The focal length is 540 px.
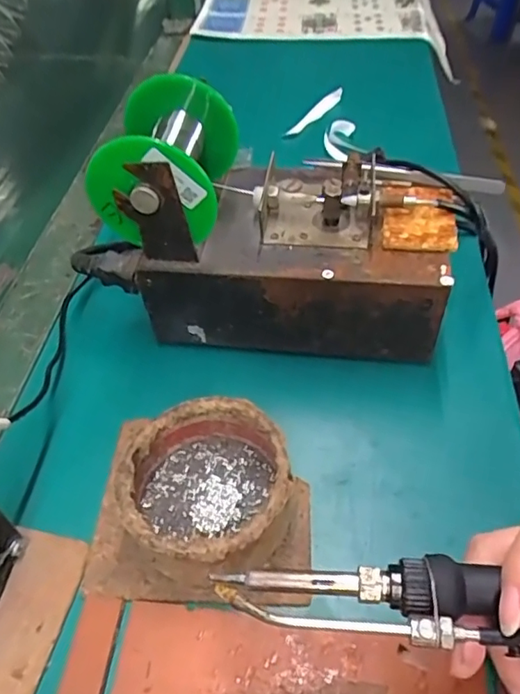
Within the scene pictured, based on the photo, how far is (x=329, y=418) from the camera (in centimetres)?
32.1

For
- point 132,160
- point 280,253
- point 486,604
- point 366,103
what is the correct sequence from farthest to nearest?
point 366,103 > point 280,253 > point 132,160 > point 486,604

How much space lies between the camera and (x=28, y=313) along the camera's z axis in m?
0.386

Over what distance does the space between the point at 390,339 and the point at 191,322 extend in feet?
0.405

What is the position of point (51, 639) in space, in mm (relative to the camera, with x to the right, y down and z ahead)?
(-95, 133, 245)

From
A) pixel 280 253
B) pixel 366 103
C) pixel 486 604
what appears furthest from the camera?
pixel 366 103

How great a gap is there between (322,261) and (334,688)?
207mm

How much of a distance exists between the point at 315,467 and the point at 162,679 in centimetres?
12.5

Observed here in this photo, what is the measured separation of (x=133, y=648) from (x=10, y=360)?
205 mm

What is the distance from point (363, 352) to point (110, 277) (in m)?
0.167

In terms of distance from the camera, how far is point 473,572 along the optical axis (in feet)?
0.644

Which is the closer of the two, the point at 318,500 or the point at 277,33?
the point at 318,500

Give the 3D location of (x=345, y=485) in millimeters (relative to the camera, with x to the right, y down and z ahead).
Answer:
(46, 75, 291)

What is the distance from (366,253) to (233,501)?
0.155 m

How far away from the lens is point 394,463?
30.0 centimetres

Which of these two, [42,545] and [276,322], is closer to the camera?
[42,545]

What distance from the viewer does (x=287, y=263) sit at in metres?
0.305

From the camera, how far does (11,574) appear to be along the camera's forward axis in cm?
26.5

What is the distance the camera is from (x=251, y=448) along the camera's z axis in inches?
11.88

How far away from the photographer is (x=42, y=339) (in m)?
0.369

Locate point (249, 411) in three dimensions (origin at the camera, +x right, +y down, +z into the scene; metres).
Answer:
(-0.005, 0.033, 0.274)

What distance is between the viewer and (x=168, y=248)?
30.3 cm

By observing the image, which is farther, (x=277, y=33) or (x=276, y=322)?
(x=277, y=33)
